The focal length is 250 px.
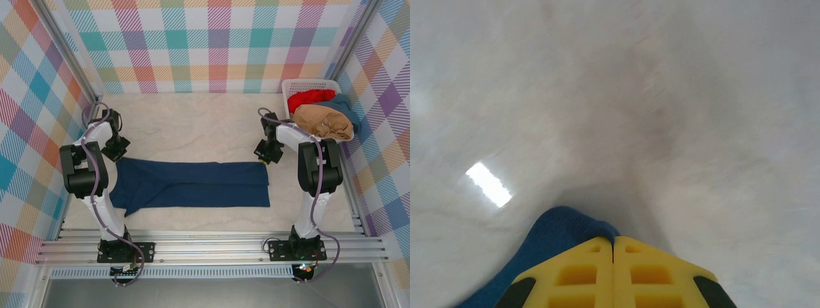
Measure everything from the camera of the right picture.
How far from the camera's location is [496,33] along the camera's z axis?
3.75 inches

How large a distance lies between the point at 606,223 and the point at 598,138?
1.49 inches

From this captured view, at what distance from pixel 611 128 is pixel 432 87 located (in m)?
0.07

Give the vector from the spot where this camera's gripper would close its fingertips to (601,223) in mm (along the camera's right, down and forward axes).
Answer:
(-5, -6, 16)

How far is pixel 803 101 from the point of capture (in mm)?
102

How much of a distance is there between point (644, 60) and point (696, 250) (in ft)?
0.30

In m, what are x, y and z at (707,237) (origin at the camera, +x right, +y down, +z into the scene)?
(0.046, 0.039, 0.120)

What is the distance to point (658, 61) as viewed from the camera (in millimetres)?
98

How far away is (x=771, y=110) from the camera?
103 mm

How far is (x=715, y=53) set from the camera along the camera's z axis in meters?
0.10

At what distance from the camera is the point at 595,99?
4.02 inches

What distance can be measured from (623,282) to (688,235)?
0.07 m

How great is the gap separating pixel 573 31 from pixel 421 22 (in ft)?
0.19

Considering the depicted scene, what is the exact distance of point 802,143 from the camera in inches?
4.21

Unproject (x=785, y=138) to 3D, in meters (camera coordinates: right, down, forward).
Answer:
(0.074, -0.007, 0.106)

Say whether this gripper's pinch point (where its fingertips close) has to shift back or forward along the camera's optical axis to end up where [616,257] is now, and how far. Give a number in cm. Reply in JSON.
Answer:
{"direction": "back", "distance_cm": 1.9}

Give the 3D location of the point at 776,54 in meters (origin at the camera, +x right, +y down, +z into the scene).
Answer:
(0.065, -0.039, 0.097)

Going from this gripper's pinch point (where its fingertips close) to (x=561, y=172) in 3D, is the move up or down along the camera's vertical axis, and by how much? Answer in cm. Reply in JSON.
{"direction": "up", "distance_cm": 2.7}

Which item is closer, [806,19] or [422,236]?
[806,19]

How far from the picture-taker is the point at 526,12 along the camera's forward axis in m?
0.09

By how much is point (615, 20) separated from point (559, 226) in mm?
87

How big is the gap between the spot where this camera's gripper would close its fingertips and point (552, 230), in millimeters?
34

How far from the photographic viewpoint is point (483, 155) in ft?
0.36
